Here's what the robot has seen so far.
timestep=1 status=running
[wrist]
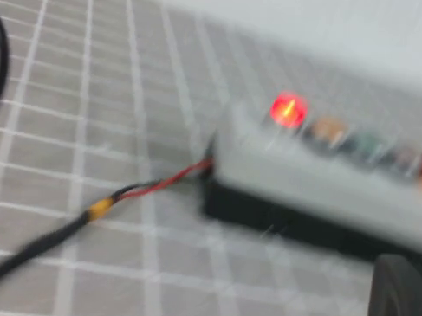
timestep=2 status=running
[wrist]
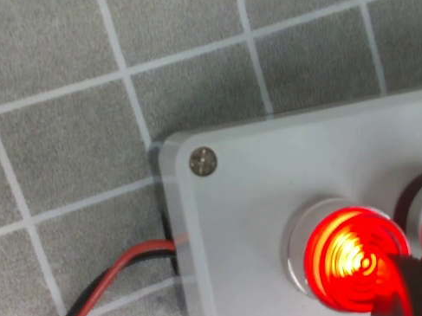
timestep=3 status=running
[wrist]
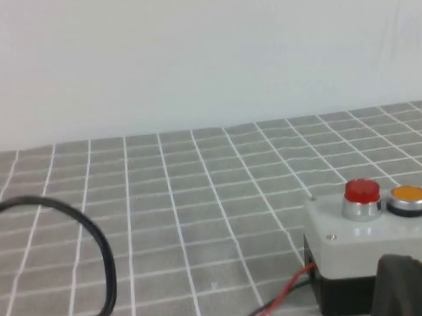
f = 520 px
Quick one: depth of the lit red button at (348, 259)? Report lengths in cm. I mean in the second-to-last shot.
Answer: 11.8
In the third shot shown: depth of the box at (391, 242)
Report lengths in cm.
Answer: 35.2
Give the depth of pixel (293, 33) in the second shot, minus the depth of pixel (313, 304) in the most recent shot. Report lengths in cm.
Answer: -19.5
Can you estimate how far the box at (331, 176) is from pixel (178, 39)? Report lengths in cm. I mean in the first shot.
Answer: 37.4
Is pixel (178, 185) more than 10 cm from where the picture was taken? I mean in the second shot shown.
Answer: Yes
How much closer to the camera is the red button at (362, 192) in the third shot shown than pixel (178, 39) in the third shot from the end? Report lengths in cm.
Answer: 30.0
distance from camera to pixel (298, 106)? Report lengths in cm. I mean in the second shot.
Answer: 20.0
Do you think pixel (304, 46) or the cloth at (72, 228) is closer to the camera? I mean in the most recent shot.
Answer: cloth at (72, 228)
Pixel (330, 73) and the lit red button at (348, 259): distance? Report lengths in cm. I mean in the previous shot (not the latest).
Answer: 10.2
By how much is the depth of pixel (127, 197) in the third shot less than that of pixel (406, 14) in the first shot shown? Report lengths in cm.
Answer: 23.7
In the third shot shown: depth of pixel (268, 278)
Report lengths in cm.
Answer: 43.1
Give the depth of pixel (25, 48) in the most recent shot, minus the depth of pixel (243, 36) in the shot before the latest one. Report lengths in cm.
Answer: 53.5
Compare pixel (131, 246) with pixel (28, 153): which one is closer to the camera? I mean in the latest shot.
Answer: pixel (131, 246)
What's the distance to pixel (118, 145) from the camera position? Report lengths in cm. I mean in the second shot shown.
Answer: 18.8
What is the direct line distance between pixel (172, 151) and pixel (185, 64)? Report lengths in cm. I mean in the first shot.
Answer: 20.0
